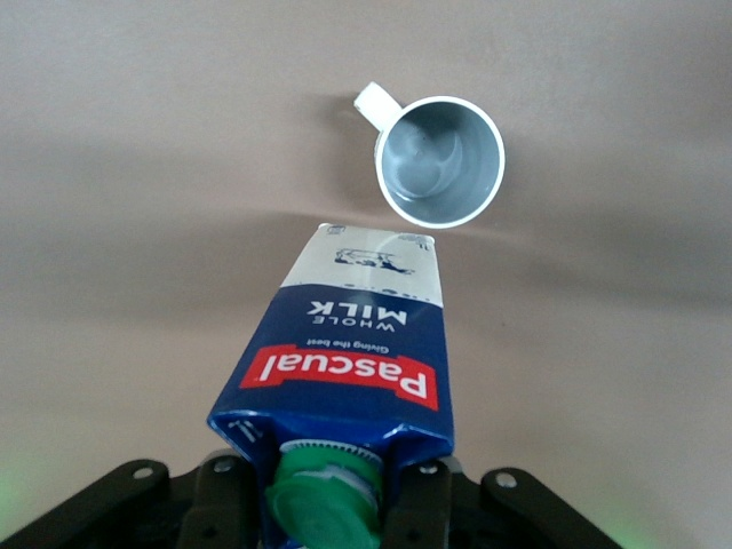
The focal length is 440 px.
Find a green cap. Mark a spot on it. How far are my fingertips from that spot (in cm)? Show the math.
Where the fingertips would meet: at (341, 446), depth ≈ 16.4 cm
Green cap: at (324, 494), depth ≈ 10.3 cm
Ahead = object depth - fingertip depth = 10.3 - 16.4 = -6.1 cm
Right of the fingertips ≈ 0.0 cm
Down from the fingertips ≈ -1.2 cm
Straight-line distance = sqrt(ahead^2 + right^2 + down^2) = sqrt((-6.1)^2 + 0.0^2 + (-1.2)^2) = 6.2 cm
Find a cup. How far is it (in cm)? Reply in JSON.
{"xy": [440, 154], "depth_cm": 36.7}
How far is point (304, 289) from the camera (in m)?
0.16
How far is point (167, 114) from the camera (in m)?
0.35
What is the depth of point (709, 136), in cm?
37.4
